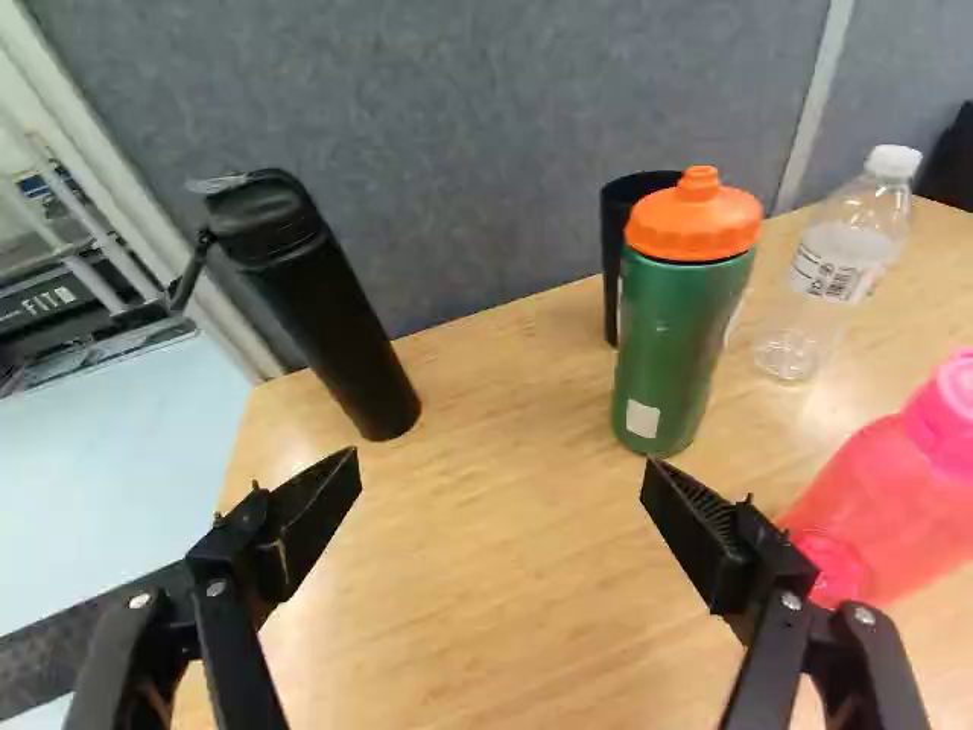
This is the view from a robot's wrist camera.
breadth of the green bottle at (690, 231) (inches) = 2.6
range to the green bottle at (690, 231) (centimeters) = 18.6
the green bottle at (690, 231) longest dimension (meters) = 0.208
